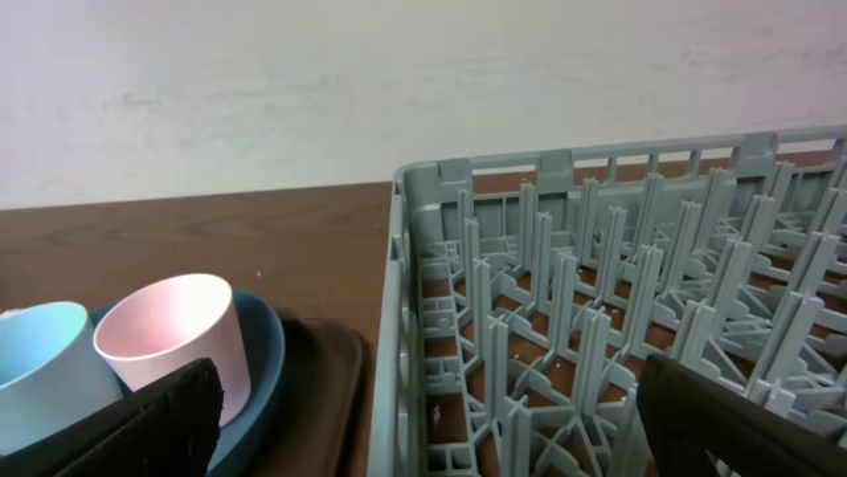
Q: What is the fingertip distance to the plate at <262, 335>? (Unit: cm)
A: Approx. 25 cm.
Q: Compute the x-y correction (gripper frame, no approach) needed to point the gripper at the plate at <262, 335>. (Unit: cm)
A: 12 cm to the left and 12 cm down.
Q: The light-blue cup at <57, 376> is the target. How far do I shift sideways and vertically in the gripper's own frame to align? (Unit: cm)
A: 20 cm to the left and 9 cm down.
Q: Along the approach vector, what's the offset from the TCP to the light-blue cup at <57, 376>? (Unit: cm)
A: Approx. 10 cm.
